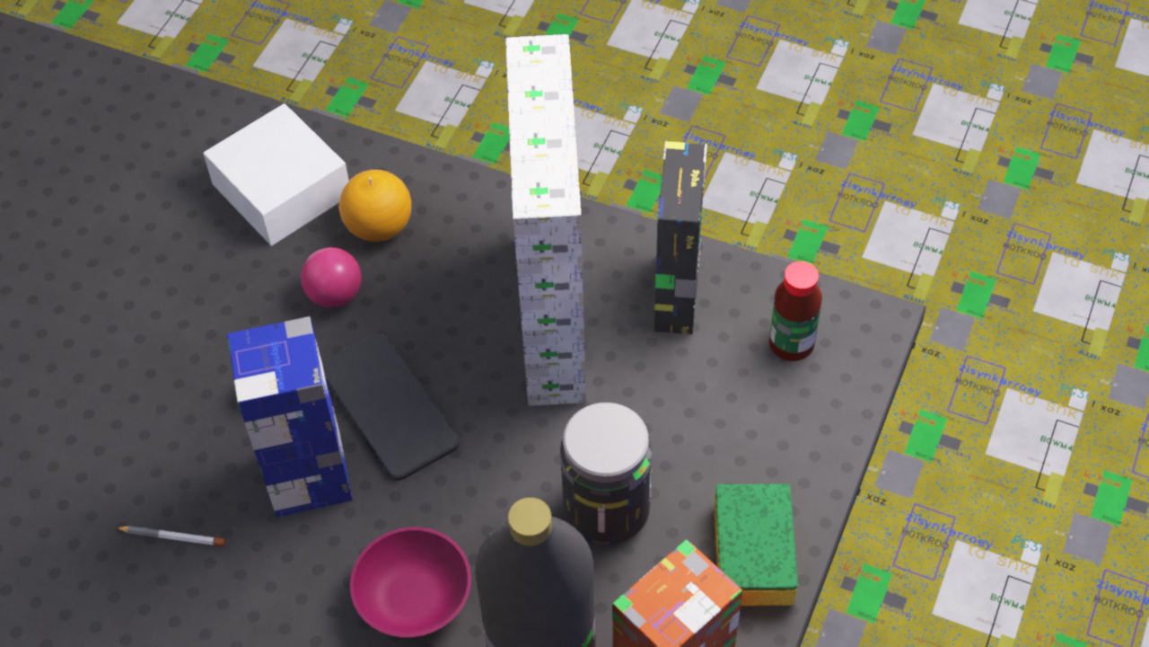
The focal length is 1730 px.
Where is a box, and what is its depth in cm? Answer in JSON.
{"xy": [547, 217], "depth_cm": 140.3}
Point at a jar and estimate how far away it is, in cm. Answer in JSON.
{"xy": [606, 473], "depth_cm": 145.0}
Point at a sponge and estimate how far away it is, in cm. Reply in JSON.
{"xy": [757, 542], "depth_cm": 150.9}
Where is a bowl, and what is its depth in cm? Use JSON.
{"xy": [410, 581], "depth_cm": 153.1}
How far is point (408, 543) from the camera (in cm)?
153.7
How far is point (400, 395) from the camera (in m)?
1.637
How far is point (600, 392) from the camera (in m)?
1.644
